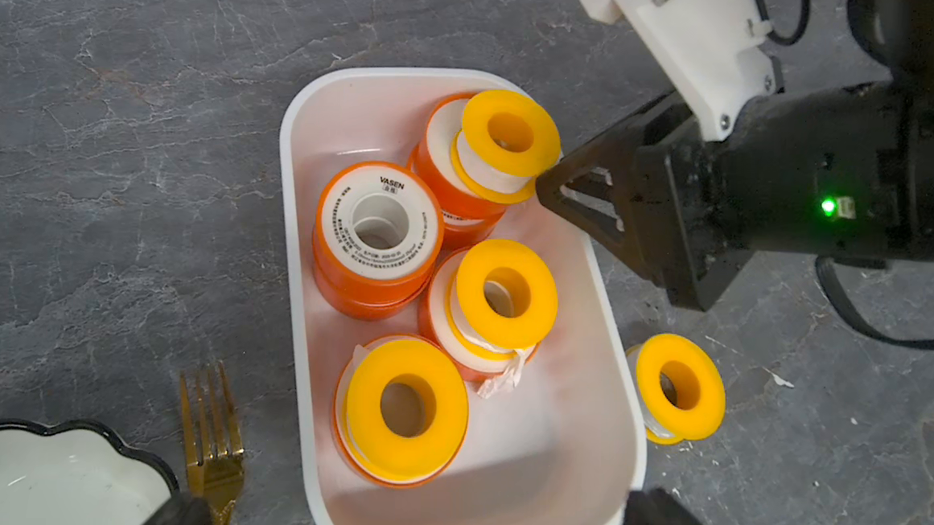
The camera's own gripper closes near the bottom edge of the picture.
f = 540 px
The white storage box at (525, 502) — how far ahead of the fingertips along the approach axis?
a: 22.5 centimeters
b: 13.2 centimeters
c: 7.7 centimeters
d: 38.4 centimeters
b

Is the gold fork at (214, 449) further left than the gripper is?
a: No
b: Yes
b

My fingers vs the roll at (401, 395): how far apart, left to right?
left 0.7 centimeters

